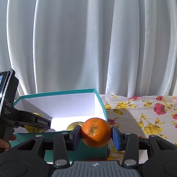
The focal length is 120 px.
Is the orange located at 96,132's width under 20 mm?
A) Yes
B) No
B
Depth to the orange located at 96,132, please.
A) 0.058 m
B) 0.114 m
B
